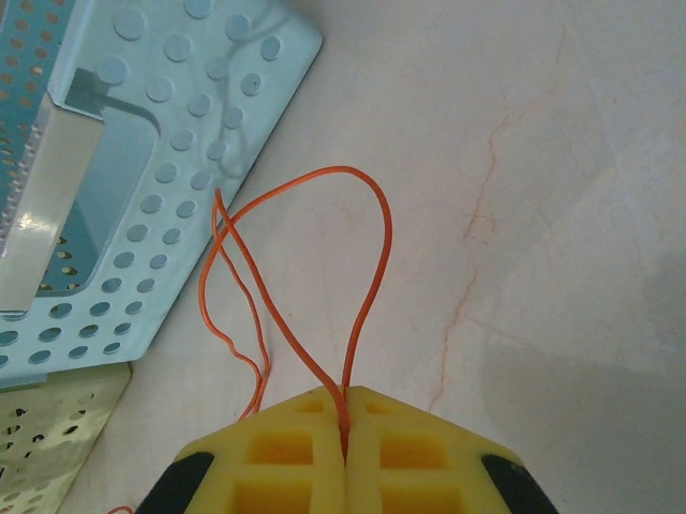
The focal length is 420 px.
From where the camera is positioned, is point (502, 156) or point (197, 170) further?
point (197, 170)

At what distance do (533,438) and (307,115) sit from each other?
136 millimetres

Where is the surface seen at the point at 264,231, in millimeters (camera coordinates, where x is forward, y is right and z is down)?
(180, -33, -11)

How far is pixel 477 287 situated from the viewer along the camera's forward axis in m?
0.12

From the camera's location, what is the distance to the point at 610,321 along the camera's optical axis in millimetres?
99

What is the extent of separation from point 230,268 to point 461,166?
114mm

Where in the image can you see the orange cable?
(343, 167)

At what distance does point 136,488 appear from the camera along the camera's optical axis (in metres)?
0.23

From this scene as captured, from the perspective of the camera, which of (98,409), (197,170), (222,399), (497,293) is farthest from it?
(98,409)

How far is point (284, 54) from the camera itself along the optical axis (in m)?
0.16

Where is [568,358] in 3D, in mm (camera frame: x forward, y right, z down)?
(104, 57, 25)

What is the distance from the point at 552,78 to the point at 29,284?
0.17 metres

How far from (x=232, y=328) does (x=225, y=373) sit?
2.1cm

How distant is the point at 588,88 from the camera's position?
0.346 feet

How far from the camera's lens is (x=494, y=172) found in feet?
0.39

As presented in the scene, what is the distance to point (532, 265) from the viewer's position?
11.1 cm

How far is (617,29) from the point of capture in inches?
4.04
